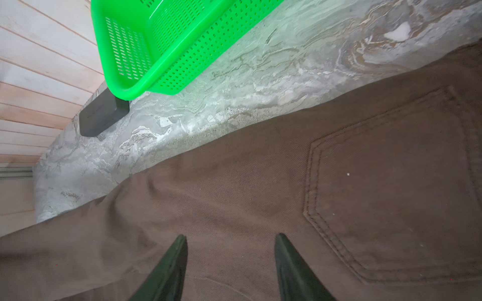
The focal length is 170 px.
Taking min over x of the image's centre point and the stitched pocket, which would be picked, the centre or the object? the centre
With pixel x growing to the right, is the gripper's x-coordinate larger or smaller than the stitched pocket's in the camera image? smaller
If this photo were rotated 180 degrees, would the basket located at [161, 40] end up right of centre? yes
